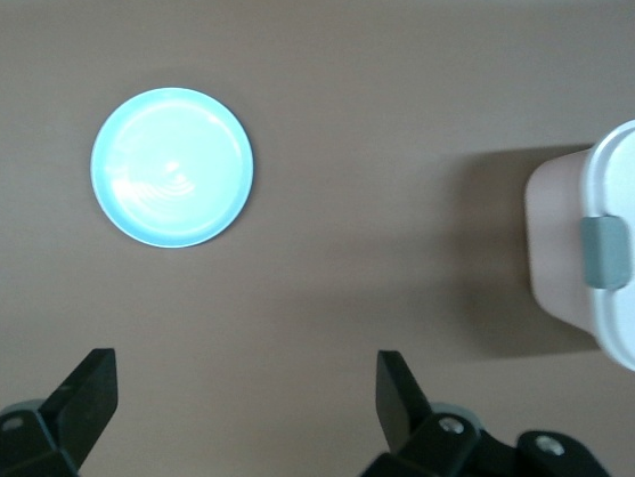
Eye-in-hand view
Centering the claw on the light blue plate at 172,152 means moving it 11.1 cm left and 9.6 cm up.
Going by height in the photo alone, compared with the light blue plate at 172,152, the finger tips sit lower.
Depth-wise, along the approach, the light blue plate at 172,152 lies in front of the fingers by 37.1 cm.
